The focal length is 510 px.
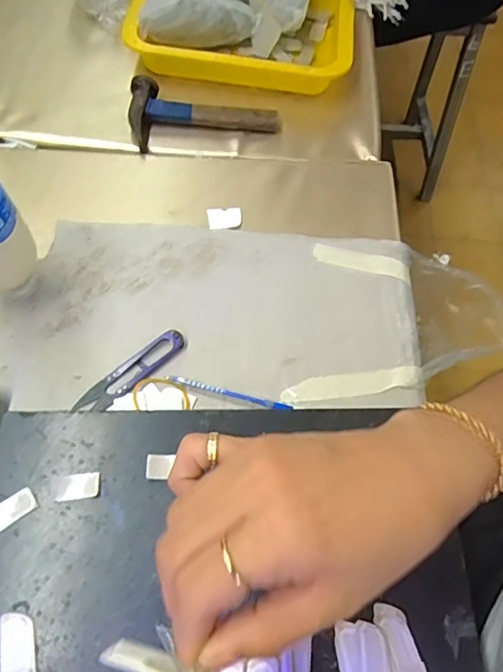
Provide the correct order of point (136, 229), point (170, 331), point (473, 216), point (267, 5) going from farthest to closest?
point (473, 216) > point (267, 5) > point (136, 229) > point (170, 331)

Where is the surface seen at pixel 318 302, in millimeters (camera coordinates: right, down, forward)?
(60, -30, 456)

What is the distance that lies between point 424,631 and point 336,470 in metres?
0.179

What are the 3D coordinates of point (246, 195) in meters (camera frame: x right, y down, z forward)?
(-0.005, -0.138, 0.503)

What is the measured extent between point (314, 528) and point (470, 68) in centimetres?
126.5

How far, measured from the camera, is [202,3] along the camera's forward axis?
55.2 cm

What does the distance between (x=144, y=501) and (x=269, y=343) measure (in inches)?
6.52

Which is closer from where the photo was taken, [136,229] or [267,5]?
[136,229]

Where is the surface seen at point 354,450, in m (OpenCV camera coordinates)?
(0.042, 0.046, 0.206)

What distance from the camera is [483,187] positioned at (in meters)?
1.500

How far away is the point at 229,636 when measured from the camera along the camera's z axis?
0.188m

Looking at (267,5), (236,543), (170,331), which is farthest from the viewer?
(267,5)

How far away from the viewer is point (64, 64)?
1.942ft

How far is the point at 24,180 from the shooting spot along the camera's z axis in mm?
505

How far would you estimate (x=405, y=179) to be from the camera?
1.486m

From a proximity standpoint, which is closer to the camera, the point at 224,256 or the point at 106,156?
the point at 224,256

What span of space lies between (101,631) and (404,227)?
4.236 feet

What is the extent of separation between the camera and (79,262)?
46.5cm

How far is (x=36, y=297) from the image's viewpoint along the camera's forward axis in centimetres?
44.6

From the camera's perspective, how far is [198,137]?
1.805 ft

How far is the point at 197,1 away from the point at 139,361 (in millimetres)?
408

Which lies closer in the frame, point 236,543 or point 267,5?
point 236,543

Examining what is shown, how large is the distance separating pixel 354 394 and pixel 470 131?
149.6 cm
